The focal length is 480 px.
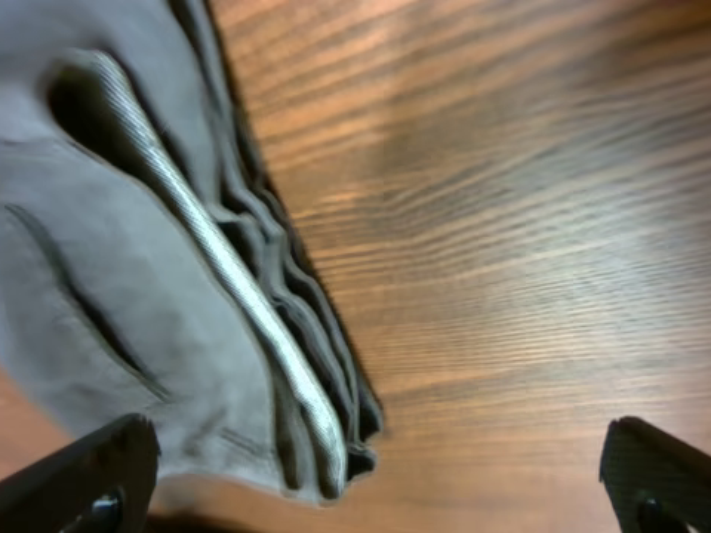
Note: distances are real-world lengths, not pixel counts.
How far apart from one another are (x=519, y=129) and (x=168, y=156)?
12.8 cm

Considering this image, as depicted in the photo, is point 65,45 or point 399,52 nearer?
point 399,52

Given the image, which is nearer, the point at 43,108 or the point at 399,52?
the point at 399,52

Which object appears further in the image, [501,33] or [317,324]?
[317,324]

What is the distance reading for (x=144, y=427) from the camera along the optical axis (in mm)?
93

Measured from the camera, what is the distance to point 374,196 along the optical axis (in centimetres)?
17.3

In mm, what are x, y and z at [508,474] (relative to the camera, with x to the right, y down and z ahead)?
(81, 109, 247)

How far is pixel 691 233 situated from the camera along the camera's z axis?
0.136 metres

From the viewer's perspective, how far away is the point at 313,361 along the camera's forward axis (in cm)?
22.8

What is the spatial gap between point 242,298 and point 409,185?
0.090 metres

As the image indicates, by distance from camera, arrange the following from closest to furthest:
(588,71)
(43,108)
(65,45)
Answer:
(588,71) < (65,45) < (43,108)

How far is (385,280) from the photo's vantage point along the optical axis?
0.196 metres

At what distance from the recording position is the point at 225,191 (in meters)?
0.188

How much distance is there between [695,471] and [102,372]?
299 mm

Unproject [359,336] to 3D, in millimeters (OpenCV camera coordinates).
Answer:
(2, 33, 225)

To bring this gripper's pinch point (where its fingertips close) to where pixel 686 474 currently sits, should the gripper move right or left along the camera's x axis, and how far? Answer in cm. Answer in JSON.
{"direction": "right", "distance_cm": 4.4}

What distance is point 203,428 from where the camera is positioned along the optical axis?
10.66 inches

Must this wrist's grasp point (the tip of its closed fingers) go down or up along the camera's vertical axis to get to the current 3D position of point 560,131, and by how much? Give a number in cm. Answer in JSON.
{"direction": "up", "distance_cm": 7.3}

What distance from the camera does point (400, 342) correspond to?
0.216 metres

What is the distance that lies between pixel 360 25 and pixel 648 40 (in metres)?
0.076

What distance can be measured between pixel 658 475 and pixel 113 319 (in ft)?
0.836

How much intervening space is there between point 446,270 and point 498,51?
8.0 cm

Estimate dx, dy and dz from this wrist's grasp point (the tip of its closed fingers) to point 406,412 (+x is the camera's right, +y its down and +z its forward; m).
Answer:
(0.022, 0.041, 0.154)

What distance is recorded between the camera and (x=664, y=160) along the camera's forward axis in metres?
0.127

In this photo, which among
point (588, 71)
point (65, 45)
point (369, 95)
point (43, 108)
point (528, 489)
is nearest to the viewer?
point (588, 71)

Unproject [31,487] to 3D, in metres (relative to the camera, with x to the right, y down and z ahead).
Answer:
(-0.043, 0.029, 0.065)

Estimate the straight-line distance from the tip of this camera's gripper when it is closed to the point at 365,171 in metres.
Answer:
0.099
